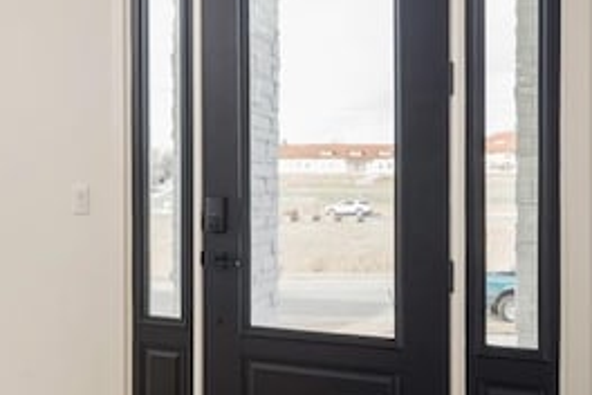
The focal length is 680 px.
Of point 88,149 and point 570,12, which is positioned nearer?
point 570,12

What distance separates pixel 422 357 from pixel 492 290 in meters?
0.33

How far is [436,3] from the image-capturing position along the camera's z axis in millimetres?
2354

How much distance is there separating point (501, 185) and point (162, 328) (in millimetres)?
1407

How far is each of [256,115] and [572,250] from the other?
1.18 metres

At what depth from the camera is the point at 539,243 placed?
2296mm

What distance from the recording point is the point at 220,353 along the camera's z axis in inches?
105

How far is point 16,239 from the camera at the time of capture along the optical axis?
9.68 feet

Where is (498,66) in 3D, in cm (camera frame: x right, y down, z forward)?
(66, -43, 232)

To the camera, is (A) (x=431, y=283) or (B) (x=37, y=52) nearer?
(A) (x=431, y=283)

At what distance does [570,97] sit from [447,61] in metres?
0.40

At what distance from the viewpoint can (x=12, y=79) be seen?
116 inches

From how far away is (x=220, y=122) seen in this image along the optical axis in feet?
8.60

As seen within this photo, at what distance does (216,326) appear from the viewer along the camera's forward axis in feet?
8.73

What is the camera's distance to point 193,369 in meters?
2.71

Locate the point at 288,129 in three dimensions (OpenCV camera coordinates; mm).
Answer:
(-38, -261, 2597)

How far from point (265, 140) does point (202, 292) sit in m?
0.65

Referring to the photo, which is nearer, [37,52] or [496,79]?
[496,79]

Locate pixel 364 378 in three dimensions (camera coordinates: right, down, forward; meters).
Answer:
(0.23, 0.64, 2.49)

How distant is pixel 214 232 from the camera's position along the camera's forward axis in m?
2.64

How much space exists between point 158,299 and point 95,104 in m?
0.86
